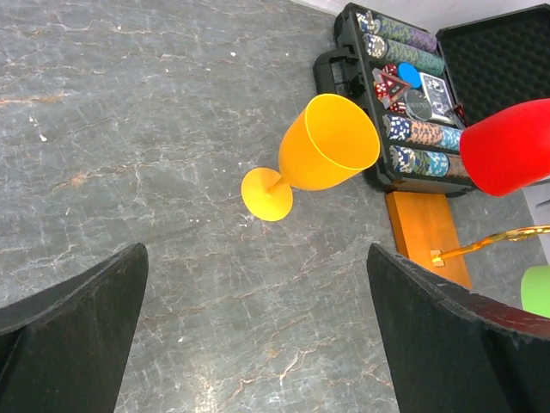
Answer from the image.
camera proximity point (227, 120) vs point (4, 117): Point (4, 117).
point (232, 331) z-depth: 40.7 cm.
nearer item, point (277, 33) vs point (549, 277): Point (549, 277).
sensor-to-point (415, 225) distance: 56.9 cm.
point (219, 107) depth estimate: 50.1 cm.
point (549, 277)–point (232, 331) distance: 33.1 cm.
